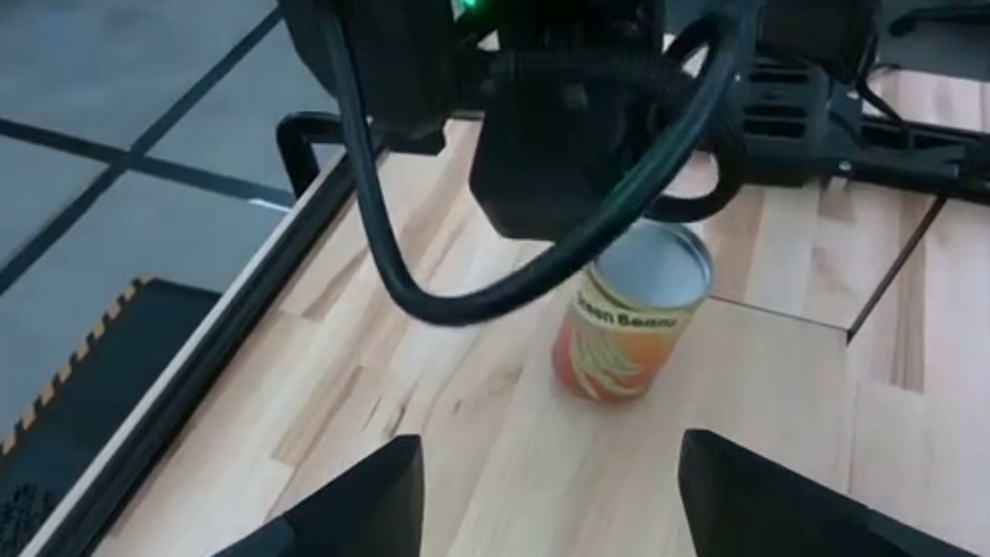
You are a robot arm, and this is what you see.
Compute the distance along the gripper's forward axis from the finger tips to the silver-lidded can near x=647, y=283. Close to 0.236 m.
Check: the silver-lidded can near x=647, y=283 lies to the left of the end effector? No
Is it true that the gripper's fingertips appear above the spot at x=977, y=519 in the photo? Yes.
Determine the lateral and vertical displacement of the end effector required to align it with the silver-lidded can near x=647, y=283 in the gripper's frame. Shift 0.071 m right and 0.028 m down.
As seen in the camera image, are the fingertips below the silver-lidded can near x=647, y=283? Yes.
